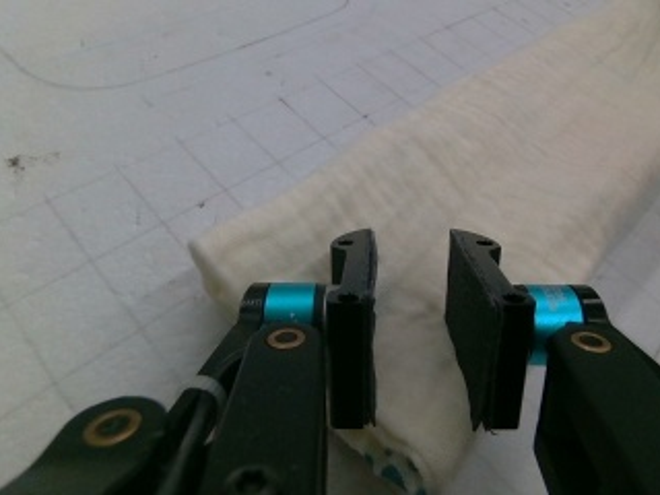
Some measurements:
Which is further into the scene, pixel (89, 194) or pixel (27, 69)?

Pixel (27, 69).

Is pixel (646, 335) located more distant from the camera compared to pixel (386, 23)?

No.

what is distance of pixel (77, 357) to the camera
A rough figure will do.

Approximately 105 millimetres.

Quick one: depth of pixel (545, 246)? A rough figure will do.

Approximately 120 millimetres.

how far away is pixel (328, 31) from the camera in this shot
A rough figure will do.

Approximately 192 millimetres.

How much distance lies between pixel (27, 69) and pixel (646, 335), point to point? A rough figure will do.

Approximately 214 millimetres.

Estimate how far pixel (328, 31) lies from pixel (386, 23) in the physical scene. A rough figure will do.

Approximately 30 millimetres.

